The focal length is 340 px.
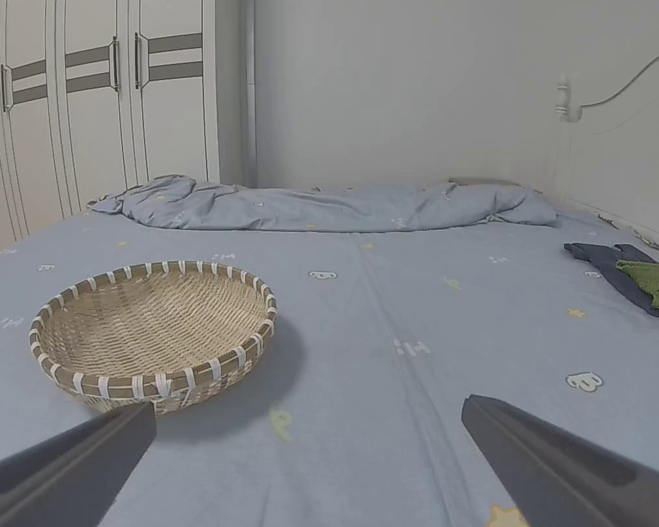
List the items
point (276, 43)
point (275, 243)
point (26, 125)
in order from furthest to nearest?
point (276, 43) → point (26, 125) → point (275, 243)

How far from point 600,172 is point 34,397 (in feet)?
5.577

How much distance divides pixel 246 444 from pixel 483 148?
6.738ft

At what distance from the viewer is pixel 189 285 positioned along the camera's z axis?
474 millimetres

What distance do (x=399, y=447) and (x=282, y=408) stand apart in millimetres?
121

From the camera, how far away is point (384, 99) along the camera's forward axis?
173.7 centimetres

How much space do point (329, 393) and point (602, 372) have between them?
357mm

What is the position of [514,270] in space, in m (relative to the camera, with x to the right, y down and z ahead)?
(0.396, 0.017, 0.677)

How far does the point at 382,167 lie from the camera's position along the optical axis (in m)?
1.876

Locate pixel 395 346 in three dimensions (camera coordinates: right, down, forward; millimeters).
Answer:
(86, 108, 433)

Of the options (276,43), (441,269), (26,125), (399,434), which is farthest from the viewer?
(276,43)

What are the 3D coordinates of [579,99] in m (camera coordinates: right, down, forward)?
(1.080, -0.676, 1.159)

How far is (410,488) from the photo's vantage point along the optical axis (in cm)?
24.7

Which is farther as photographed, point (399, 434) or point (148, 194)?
point (148, 194)

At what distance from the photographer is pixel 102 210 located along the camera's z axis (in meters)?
1.030

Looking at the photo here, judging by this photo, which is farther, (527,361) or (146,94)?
(146,94)

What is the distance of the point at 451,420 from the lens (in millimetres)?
317

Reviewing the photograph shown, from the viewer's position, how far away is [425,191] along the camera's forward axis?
1.076 m

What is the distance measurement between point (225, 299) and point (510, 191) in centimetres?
102.9

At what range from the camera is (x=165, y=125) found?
1253 millimetres

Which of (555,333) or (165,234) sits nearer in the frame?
(555,333)

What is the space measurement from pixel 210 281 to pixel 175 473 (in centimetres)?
27.8

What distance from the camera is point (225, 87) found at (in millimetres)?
1337
